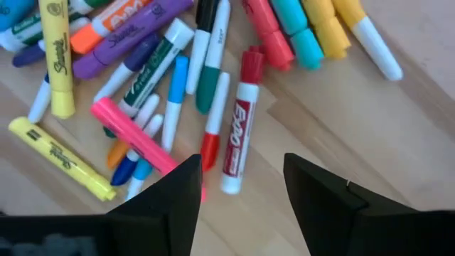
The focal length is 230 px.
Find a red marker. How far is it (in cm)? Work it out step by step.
Position in the image: (253, 57)
Opposite edges: (229, 194), (255, 46)
Size in the image = √((255 − 229)² + (194 − 46)²) = 150 px
True size ≈ 12.0 cm
Depth = focal length × true size ÷ size in the image = 230 × 12.0 ÷ 150 = 18.4 cm
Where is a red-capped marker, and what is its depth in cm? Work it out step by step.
Position in the image: (210, 141)
Opposite edges: (205, 171), (223, 71)
Size in the image = √((223 − 205)² + (171 − 71)²) = 102 px
True size ≈ 8.6 cm
Depth = focal length × true size ÷ size in the image = 230 × 8.6 ÷ 102 = 19.4 cm
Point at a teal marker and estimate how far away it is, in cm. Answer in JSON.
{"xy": [293, 22], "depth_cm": 15.9}
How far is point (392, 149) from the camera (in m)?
0.181
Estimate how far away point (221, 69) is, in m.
0.190
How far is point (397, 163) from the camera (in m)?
0.182
